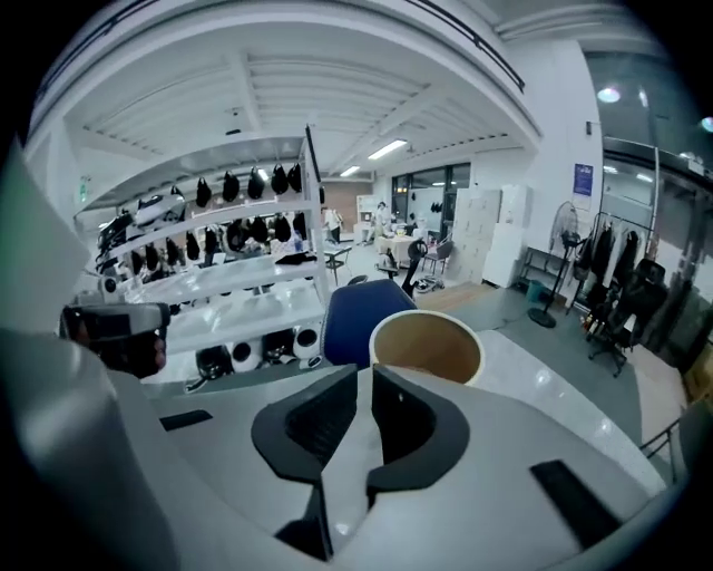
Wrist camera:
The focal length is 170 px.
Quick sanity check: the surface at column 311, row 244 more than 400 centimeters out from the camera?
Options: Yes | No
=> No
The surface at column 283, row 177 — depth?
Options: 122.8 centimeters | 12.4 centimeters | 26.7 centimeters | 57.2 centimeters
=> 122.8 centimeters
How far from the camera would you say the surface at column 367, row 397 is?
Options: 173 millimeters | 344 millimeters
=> 344 millimeters
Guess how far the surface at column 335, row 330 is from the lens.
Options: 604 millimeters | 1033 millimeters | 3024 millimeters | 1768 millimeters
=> 604 millimeters
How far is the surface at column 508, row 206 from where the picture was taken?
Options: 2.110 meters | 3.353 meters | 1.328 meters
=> 2.110 meters
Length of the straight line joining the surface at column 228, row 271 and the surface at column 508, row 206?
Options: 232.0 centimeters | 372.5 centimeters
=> 372.5 centimeters
